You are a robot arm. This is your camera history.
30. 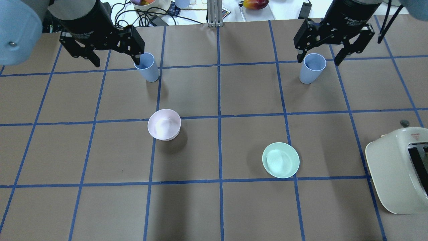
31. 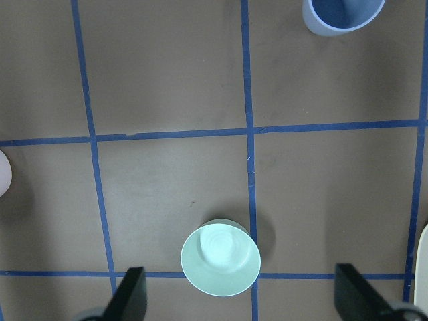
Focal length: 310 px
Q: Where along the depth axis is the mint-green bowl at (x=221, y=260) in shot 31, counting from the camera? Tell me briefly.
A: Depth: 502 mm.
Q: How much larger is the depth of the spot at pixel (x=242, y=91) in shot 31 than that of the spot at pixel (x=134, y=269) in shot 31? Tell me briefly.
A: 300 mm farther.
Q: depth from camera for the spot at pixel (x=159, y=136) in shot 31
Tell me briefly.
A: 472 mm, roughly.
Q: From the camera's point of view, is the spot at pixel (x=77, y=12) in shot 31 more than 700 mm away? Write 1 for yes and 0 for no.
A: 0
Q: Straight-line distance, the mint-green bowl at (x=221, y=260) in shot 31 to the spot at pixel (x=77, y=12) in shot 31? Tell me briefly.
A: Around 432 mm.
